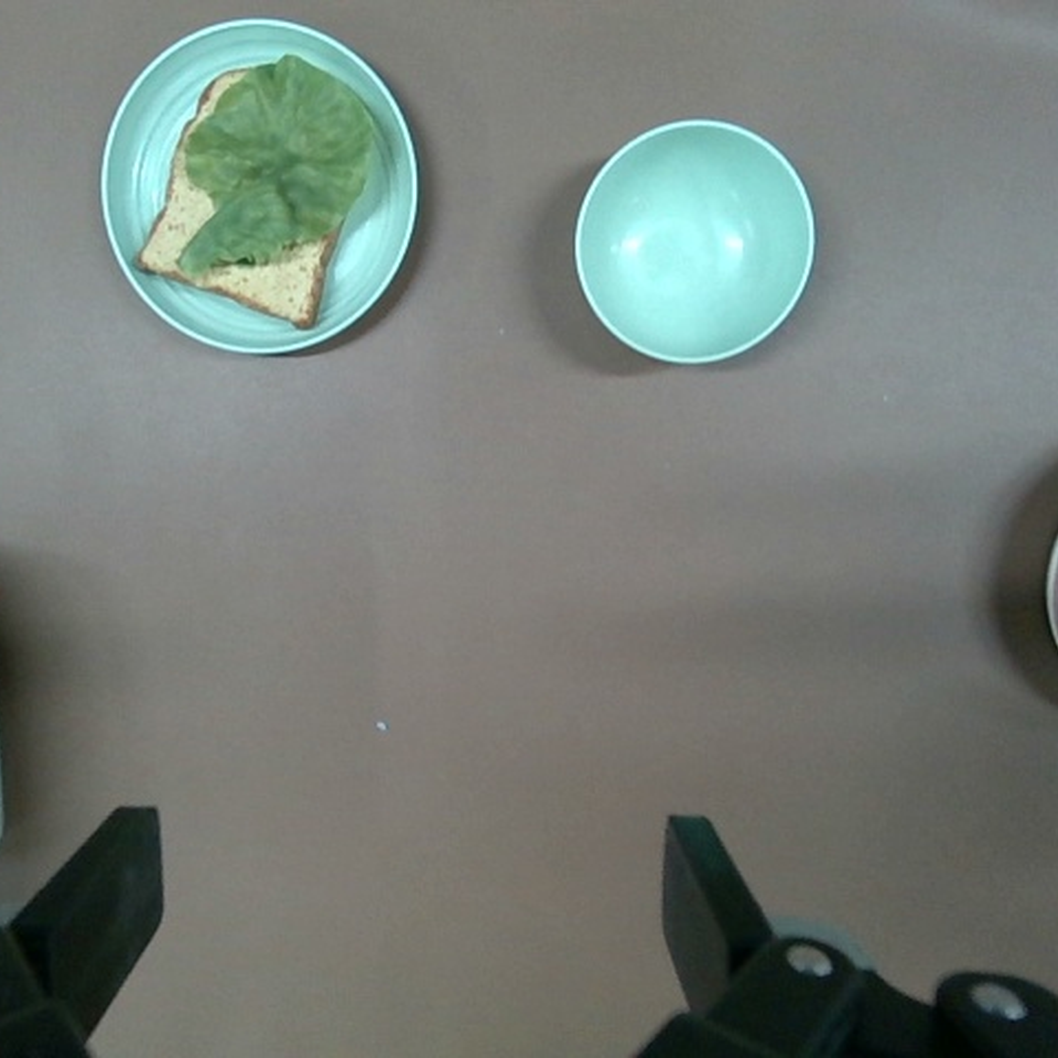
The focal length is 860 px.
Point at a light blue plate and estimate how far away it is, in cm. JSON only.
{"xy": [159, 104], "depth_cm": 53.2}
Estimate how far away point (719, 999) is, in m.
0.101
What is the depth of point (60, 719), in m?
0.604
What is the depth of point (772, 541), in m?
0.558
